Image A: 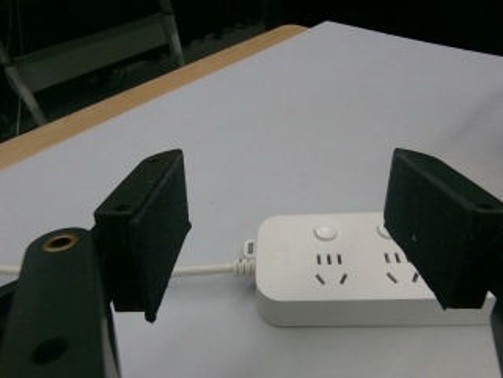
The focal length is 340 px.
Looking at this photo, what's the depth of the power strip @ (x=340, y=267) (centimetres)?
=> 21.1 centimeters from the camera.
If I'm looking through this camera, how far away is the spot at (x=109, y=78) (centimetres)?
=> About 220.3 centimeters from the camera.
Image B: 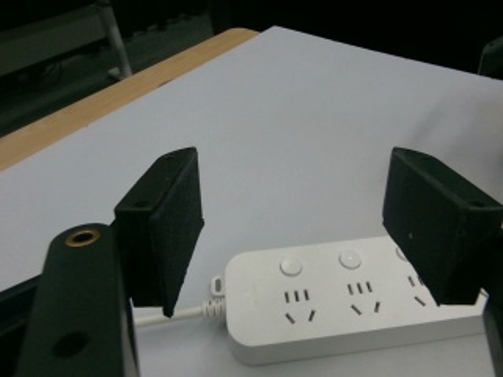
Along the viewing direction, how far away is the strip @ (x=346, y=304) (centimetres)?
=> It's about 21.5 centimeters away.
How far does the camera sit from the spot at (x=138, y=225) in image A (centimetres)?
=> Looks like 7.4 centimeters.
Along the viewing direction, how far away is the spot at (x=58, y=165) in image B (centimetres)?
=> Roughly 38.1 centimeters.
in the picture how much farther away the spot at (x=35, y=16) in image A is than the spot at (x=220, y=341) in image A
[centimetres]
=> Around 133.2 centimeters deeper.
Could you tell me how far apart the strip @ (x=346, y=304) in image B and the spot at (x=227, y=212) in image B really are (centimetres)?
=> My estimate is 14.2 centimeters.
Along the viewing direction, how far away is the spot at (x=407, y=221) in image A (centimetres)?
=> Maybe 9.8 centimeters.
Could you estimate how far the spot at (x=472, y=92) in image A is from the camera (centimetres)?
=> Its depth is about 41.0 centimeters.
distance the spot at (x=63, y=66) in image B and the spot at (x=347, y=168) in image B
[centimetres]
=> About 236.6 centimeters.
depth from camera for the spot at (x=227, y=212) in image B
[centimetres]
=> The camera is 31.8 centimeters from the spot at (x=227, y=212) in image B.
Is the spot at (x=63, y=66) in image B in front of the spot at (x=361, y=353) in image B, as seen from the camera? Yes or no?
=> No
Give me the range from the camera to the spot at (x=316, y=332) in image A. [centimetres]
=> The depth is 21.2 centimeters.
